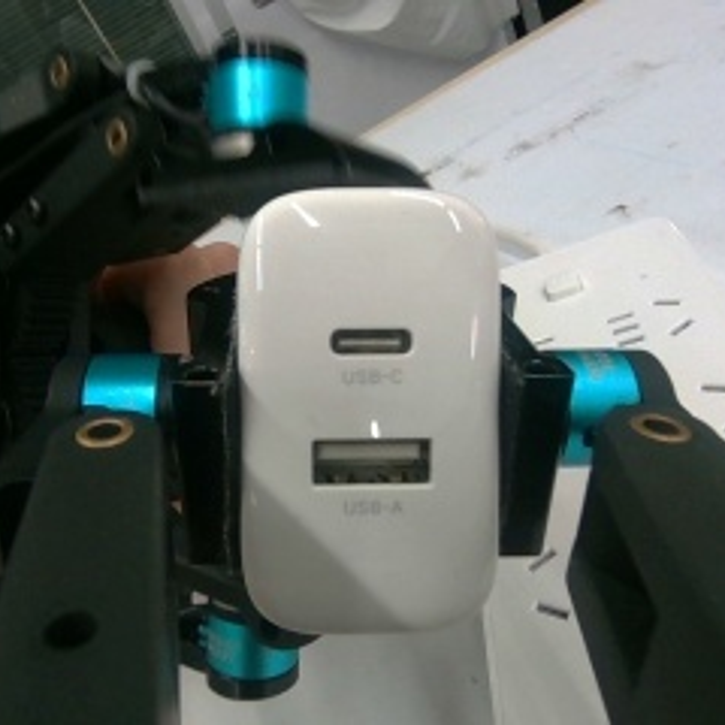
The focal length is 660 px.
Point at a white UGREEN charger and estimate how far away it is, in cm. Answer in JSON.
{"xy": [367, 297], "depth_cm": 8.9}
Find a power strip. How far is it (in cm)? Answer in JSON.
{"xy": [620, 291], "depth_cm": 22.0}
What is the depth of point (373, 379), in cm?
8.9
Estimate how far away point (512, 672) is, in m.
0.14
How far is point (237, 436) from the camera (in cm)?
9.0
